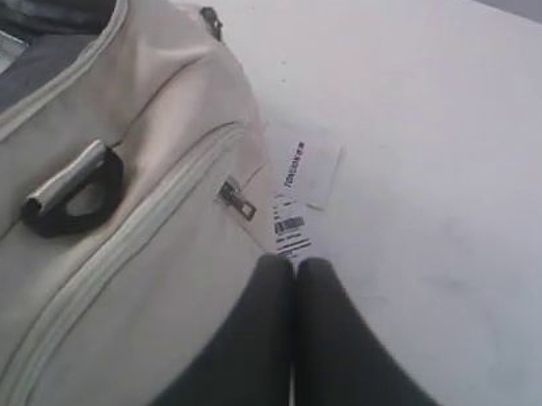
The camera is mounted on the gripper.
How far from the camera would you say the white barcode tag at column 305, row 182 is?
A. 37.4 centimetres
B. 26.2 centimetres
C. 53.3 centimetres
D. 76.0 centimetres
C. 53.3 centimetres
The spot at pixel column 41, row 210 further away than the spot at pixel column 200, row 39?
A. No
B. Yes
A. No
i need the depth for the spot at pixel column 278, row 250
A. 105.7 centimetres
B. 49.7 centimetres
B. 49.7 centimetres
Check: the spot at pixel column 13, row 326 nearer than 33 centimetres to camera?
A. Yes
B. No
A. Yes
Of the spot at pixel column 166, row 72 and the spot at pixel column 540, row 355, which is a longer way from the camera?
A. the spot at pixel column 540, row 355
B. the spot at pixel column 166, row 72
A. the spot at pixel column 540, row 355
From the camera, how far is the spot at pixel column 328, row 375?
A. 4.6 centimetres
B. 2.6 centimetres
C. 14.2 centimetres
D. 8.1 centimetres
D. 8.1 centimetres
